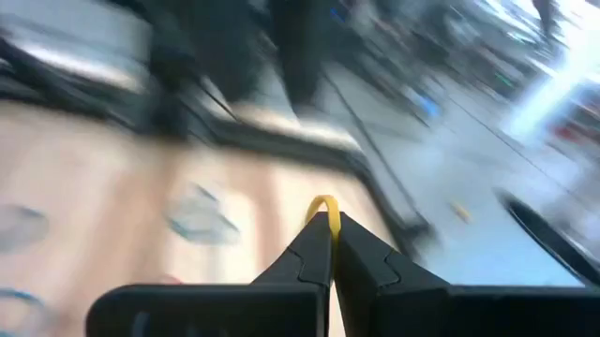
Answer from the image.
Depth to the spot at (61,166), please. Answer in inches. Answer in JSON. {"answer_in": 13.8}
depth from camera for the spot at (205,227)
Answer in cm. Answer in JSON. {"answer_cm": 36.3}
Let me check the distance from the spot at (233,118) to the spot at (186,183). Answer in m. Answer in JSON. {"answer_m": 0.198}
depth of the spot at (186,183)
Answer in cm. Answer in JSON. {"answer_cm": 40.7}
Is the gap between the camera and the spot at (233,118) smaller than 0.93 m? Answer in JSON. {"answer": true}
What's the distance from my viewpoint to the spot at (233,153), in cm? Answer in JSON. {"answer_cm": 50.5}
